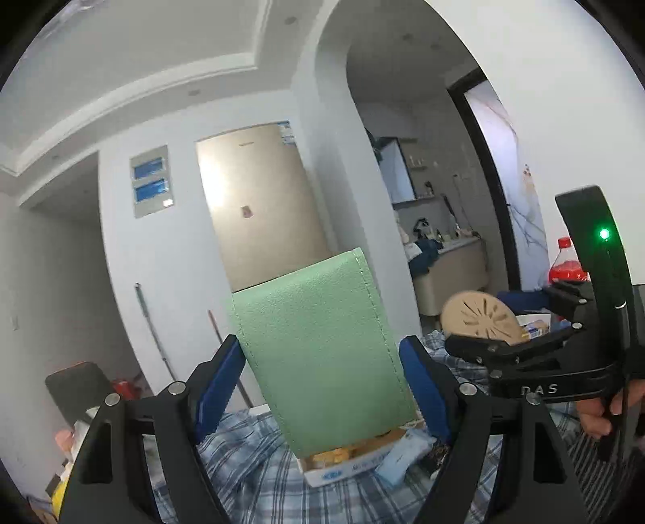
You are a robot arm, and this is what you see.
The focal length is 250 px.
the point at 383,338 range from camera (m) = 0.11
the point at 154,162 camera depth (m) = 1.39
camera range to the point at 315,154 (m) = 1.68
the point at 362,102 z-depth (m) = 1.89
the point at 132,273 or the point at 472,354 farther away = point at 132,273
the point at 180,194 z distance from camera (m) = 1.47
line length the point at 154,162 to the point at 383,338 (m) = 1.99
